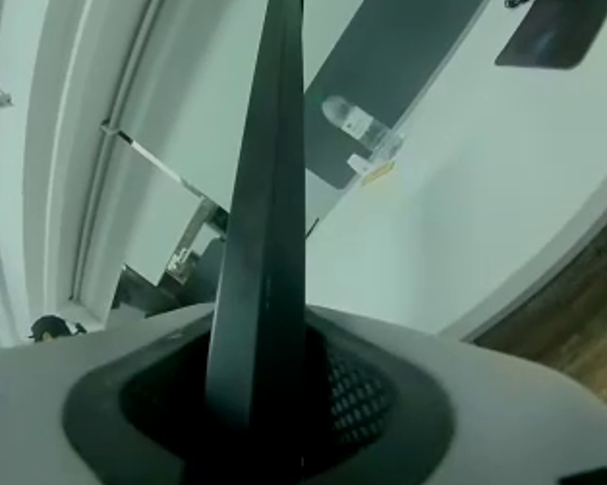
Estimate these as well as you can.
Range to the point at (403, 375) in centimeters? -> 7.3
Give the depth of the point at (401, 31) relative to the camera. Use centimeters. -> 57.8
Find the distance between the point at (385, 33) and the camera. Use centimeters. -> 58.9
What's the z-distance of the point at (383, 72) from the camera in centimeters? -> 64.2
